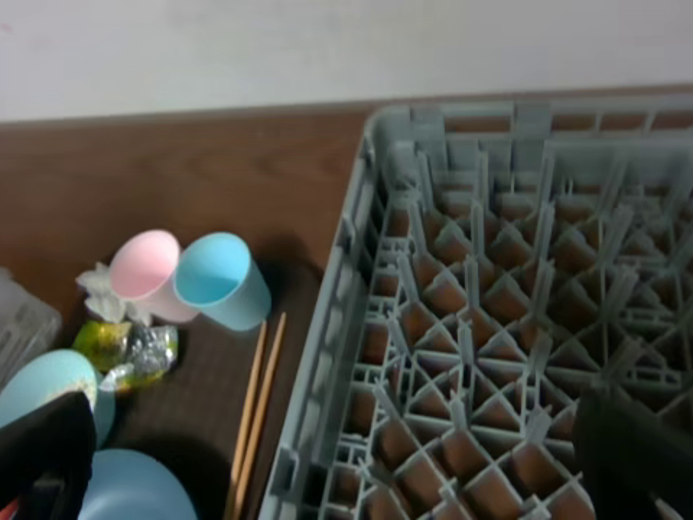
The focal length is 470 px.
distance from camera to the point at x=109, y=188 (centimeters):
65.9
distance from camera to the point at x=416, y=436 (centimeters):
37.1
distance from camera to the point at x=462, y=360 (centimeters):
38.6
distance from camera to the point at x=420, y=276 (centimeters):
45.6
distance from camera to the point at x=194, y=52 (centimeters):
60.7
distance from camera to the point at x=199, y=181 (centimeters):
61.7
